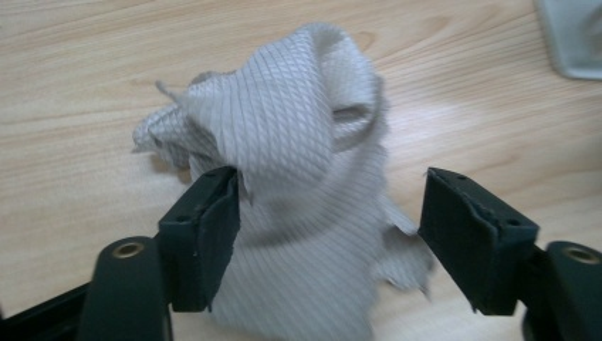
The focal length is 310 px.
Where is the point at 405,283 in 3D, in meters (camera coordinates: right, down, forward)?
(0.048, 0.051, 0.141)

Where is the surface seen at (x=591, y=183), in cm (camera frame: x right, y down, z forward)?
(15.2, 0.7, 16.0)

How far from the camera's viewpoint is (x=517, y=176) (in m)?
0.16

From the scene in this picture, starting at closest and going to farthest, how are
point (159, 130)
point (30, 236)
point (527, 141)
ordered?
point (159, 130)
point (30, 236)
point (527, 141)

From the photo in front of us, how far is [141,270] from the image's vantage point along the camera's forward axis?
60 mm

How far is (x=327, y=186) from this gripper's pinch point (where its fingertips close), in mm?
31

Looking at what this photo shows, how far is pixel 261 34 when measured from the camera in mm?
181

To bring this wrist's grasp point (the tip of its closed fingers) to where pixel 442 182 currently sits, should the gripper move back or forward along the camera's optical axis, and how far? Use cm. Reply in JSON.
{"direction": "back", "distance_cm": 2.2}

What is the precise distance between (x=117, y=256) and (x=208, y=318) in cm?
8.5

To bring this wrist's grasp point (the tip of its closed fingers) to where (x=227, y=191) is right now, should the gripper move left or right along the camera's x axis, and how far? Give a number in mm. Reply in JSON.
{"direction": "left", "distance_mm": 30}

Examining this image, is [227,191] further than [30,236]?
No

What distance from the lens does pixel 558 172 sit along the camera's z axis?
162mm

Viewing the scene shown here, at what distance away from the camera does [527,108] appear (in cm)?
17.3

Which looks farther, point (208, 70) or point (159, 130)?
point (208, 70)

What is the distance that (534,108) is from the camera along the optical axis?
0.17 meters

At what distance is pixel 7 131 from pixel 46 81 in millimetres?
32

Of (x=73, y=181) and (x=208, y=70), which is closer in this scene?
(x=73, y=181)

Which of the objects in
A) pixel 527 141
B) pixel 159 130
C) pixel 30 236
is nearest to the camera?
pixel 159 130

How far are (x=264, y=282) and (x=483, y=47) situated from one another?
183 mm

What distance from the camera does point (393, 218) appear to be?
13.8 centimetres

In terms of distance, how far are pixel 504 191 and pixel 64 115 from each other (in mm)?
232

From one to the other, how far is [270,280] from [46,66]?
170 mm

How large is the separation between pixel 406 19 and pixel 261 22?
0.09m

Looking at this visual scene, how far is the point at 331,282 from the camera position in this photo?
12.6cm

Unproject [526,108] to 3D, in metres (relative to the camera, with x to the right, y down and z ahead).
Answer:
(0.127, -0.035, 0.173)

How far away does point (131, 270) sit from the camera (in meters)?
0.06

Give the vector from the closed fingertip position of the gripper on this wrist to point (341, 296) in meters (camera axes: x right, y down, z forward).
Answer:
(0.007, 0.043, 0.010)
